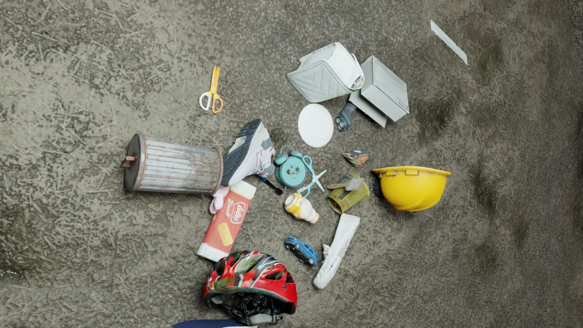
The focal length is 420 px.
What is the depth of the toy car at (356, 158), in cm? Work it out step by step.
Opposite edges: (342, 155), (373, 154)
True span across the line of sight ≈ 10.2 cm
Span in the image = √((373 - 342)² + (155 - 154)²) = 31 px
Distance from the camera = focal length · true span / span in the image = 420 · 10.2 / 31 = 138.2 cm
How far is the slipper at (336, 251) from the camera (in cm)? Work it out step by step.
Opposite edges: (350, 214), (316, 287)
True span across the line of sight ≈ 24.4 cm
Span in the image = √((350 - 316)² + (287 - 214)²) = 81 px
Distance from the camera = focal length · true span / span in the image = 420 · 24.4 / 81 = 126.5 cm
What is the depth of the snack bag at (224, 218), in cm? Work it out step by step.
Opposite edges: (244, 181), (210, 260)
True span across the line of sight ≈ 22.6 cm
Span in the image = √((244 - 210)² + (260 - 181)²) = 86 px
Distance from the camera = focal length · true span / span in the image = 420 · 22.6 / 86 = 110.4 cm
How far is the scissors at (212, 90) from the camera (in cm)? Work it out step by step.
Opposite edges: (213, 67), (218, 113)
True span across the line of sight ≈ 12.2 cm
Span in the image = √((218 - 213)² + (113 - 67)²) = 46 px
Distance from the camera = focal length · true span / span in the image = 420 · 12.2 / 46 = 111.4 cm
